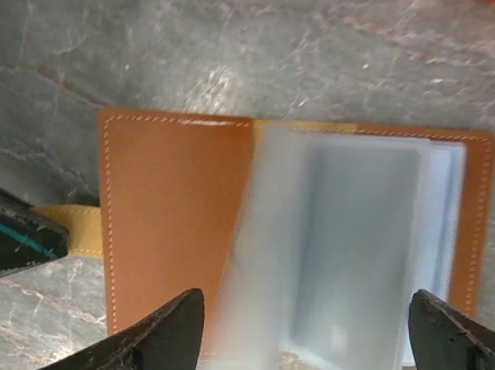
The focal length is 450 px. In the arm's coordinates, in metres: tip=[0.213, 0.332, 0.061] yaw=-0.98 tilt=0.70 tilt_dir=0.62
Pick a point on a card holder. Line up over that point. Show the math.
Card holder: pixel (177, 213)
Where the gripper would land: (307, 270)
Offset right in the picture ≈ -0.052 m
Offset up in the picture ≈ 0.026 m
Picture right, in the arm's axes = (cos(yaw), sin(yaw)) = (cos(-0.98), sin(-0.98)) = (0.557, -0.830)
Picture up, in the arm's axes = (-sin(yaw), cos(yaw)) = (0.830, 0.557)
Move = offset right × picture right + offset up × picture up = -0.052 × (0.557, -0.830) + 0.026 × (0.830, 0.557) = (-0.007, 0.058) m
New position = tip + move = (0.213, 0.332) + (-0.007, 0.058) = (0.206, 0.390) m
Distance to move = √((-0.007)² + 0.058²) = 0.058 m
Lined up to begin with (within 0.02 m)? 0.058 ≥ 0.02, so no
